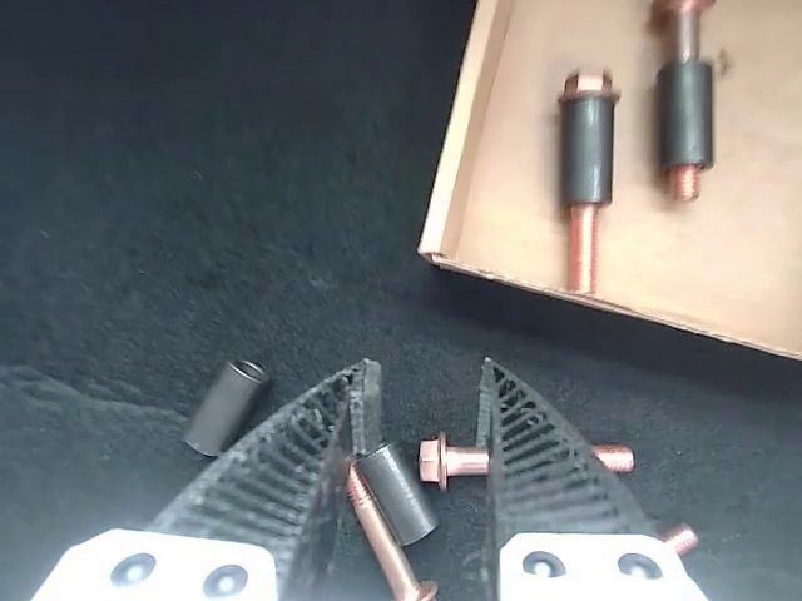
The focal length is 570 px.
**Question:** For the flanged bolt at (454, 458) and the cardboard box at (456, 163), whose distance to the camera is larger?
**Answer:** Depth comparison of the flanged bolt at (454, 458) and the cardboard box at (456, 163): the farther is the flanged bolt.

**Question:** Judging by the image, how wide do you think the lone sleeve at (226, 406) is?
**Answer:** Measured across, the lone sleeve at (226, 406) comes to 17 mm.

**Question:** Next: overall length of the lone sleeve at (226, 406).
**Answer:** End to end, the lone sleeve at (226, 406) spans about 37 mm.

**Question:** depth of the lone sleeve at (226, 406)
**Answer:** The lone sleeve at (226, 406) sits 207 mm from the camera.

